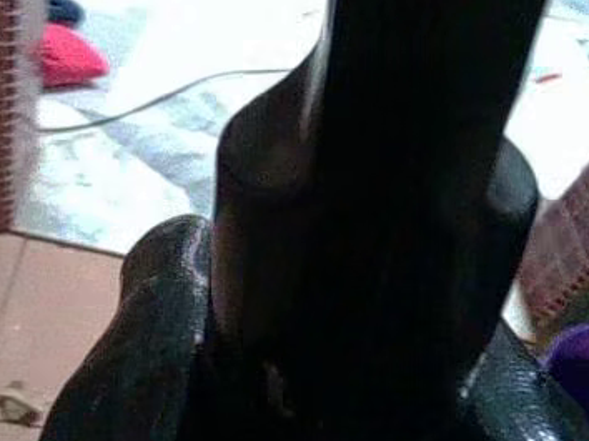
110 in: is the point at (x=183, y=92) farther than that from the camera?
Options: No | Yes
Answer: No
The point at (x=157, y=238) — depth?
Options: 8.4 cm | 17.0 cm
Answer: 8.4 cm
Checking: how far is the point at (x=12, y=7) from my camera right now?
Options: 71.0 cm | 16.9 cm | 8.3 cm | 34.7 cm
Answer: 71.0 cm
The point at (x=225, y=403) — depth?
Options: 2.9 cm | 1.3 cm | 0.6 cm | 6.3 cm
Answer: 6.3 cm
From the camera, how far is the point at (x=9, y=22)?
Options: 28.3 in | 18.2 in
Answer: 28.3 in
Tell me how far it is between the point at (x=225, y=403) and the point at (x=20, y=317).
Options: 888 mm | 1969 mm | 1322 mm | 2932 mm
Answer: 888 mm
